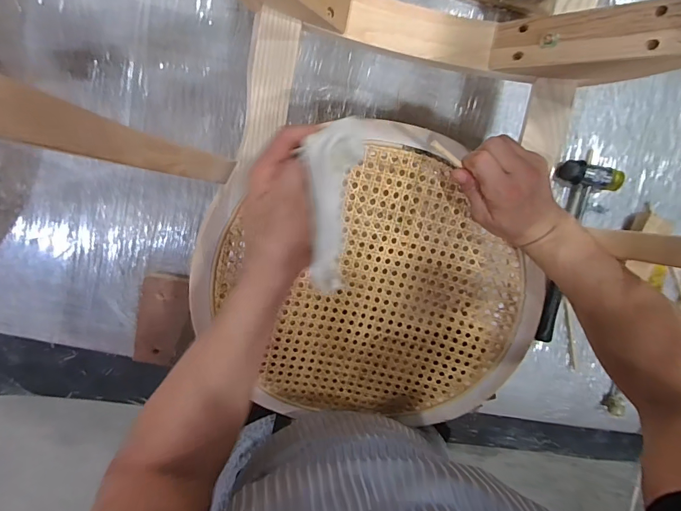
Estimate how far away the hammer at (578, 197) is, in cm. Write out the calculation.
Edge pixels: (614, 168), (535, 339)
True span across the view ≈ 29.6 cm
Span in the image = √((614 − 535)² + (339 − 168)²) = 188 px
Focal length ≈ 390 px
Depth = focal length × true span / span in the image = 390 × 29.6 / 188 = 61.4 cm
